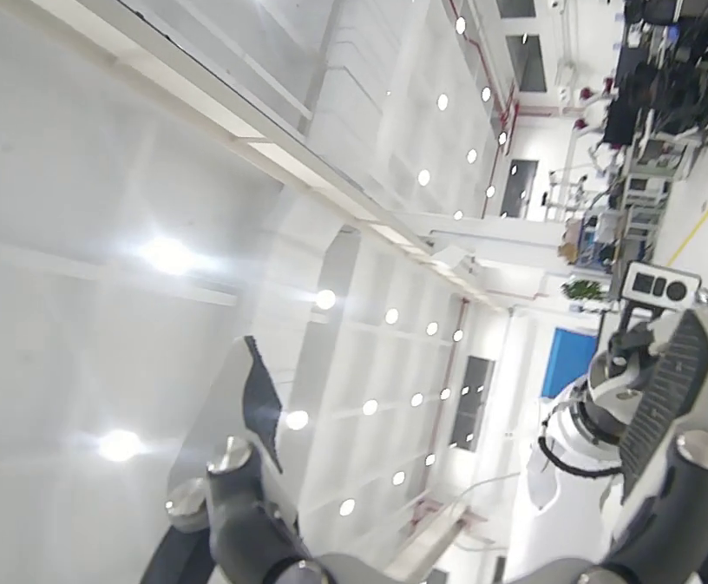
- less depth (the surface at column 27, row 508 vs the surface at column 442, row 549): The surface at column 27, row 508.
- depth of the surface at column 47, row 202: 3.4 m.
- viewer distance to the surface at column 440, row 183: 6.8 m.
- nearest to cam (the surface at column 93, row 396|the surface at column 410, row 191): The surface at column 93, row 396.
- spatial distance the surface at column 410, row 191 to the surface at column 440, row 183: 0.9 m.
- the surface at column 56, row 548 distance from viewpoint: 3.8 m.
